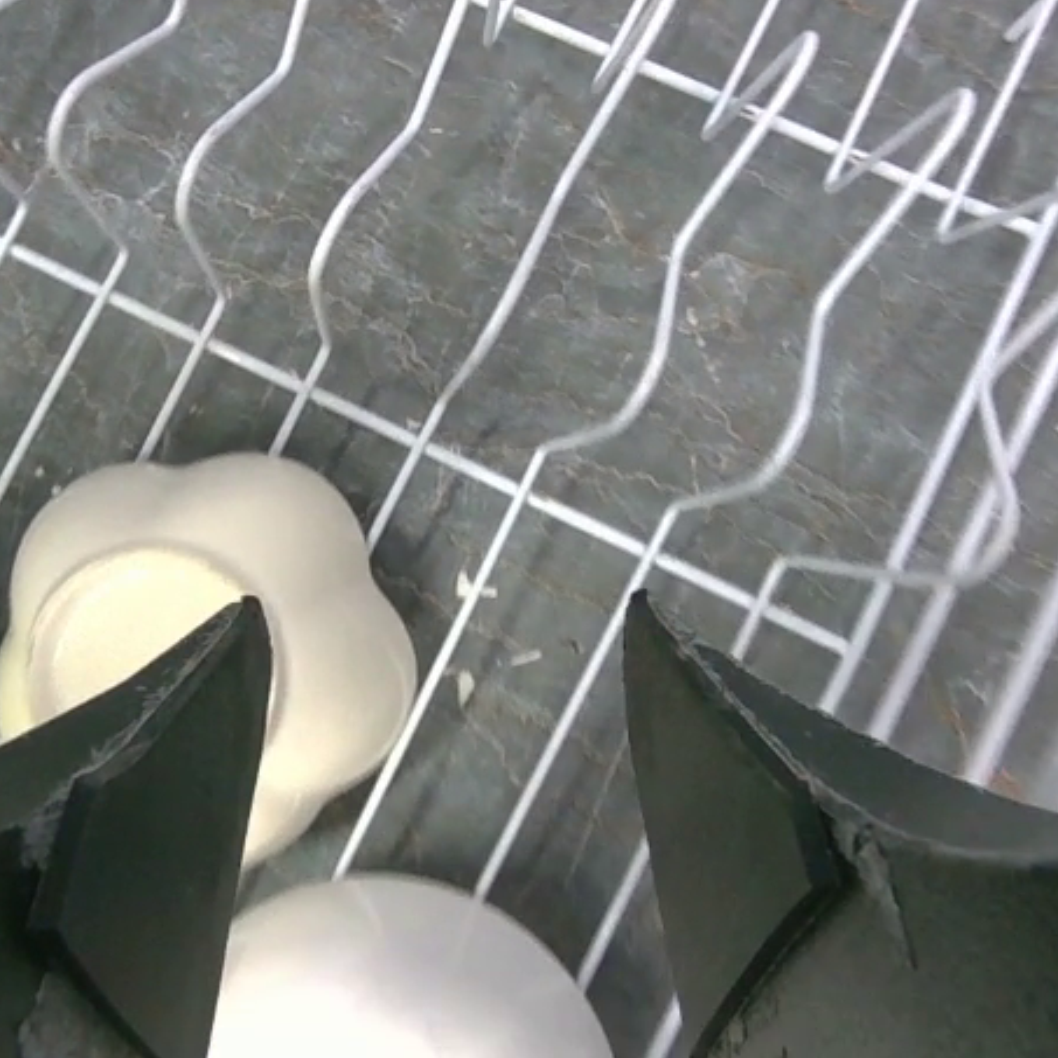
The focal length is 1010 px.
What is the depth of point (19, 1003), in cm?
6.5
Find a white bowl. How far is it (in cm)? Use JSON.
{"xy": [152, 540], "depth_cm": 20.5}
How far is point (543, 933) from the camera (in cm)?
25.3
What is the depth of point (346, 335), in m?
0.274
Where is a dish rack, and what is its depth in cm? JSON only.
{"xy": [986, 164], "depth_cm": 26.0}
